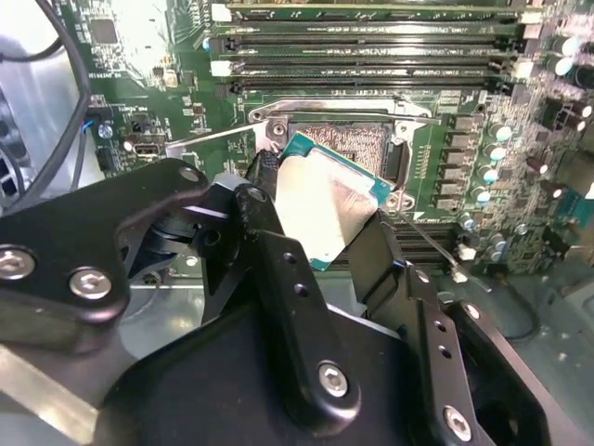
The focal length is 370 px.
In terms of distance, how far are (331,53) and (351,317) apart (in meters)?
0.146

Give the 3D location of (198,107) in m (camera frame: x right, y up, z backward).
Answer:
(-0.054, 0.063, -0.203)

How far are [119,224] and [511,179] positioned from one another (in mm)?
232

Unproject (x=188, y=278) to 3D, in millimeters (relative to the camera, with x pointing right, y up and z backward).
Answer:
(-78, -42, -270)

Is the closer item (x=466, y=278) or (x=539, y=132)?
(x=539, y=132)

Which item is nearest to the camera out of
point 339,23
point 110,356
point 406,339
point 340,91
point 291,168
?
point 110,356

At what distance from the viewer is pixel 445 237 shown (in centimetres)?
24.9

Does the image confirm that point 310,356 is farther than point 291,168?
No

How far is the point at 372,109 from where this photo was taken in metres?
0.203

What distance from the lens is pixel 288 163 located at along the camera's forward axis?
134mm

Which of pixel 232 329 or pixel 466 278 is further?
pixel 466 278

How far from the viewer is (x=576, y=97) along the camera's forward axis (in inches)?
7.83

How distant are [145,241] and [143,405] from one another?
2.12 inches

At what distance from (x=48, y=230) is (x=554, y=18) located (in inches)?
9.08

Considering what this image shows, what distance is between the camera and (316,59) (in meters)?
0.188

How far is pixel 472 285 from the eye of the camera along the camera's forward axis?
26.4 centimetres

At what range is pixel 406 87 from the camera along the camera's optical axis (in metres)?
0.197

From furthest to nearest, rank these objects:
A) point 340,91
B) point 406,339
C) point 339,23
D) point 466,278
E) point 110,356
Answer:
point 466,278 → point 340,91 → point 339,23 → point 406,339 → point 110,356

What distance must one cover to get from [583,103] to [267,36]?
172 mm

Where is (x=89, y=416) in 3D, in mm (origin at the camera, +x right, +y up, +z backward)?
(-30, -29, -53)

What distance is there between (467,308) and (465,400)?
0.042 meters

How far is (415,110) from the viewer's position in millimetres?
203

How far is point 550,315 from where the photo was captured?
0.229 metres
